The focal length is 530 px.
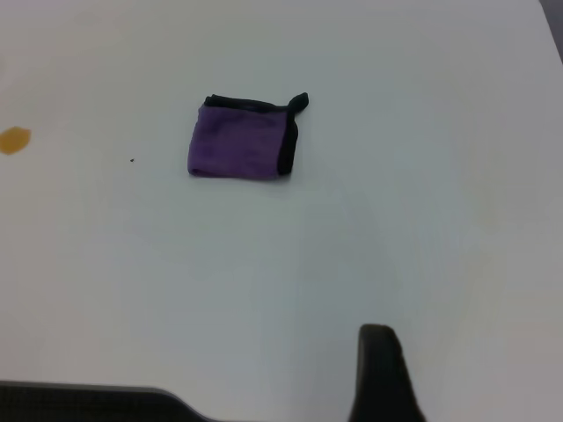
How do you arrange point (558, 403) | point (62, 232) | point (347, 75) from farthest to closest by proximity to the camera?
point (347, 75) > point (62, 232) > point (558, 403)

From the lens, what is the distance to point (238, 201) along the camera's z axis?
552 mm

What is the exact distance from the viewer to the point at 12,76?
651 millimetres

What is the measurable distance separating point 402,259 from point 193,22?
0.420 m

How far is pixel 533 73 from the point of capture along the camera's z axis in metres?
0.626

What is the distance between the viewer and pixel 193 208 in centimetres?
55.0

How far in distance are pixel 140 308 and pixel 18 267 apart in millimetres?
129

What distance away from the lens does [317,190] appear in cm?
55.3

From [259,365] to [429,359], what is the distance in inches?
5.69

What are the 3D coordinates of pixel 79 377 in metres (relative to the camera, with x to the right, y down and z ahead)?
(-0.168, 0.138, 0.460)

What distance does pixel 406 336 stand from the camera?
468 mm

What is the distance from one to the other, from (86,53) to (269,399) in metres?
0.480

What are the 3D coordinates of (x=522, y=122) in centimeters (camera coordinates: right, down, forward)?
(26.7, -10.1, 58.8)

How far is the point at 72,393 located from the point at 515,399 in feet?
1.197

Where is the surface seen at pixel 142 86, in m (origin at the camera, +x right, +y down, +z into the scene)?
(-0.161, -0.154, 0.642)

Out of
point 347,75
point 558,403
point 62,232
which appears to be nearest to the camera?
point 558,403

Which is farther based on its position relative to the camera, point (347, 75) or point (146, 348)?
point (347, 75)

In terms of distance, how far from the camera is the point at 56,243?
53.0 centimetres

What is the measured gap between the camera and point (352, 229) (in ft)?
1.729

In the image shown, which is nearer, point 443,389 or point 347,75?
point 443,389

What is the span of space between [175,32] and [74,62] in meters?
0.131

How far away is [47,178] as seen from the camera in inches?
22.51

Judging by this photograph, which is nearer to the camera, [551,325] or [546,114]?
[551,325]
